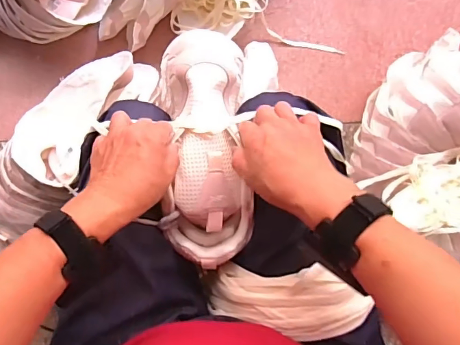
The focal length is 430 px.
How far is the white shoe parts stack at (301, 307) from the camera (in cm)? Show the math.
Endpoints: (210, 302), (373, 302)
Actual size ≈ 16.8 cm
Size in the image = 373 - 210 = 163 px
Depth = focal length × actual size / size in the image = 430 × 16.8 / 163 = 44.3 cm
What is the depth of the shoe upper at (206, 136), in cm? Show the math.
Endpoints: (201, 29), (209, 269)
Actual size ≈ 26.8 cm
Size in the image = √((209 - 201)² + (269 - 29)²) = 240 px
Depth = focal length × actual size / size in the image = 430 × 26.8 / 240 = 48.0 cm
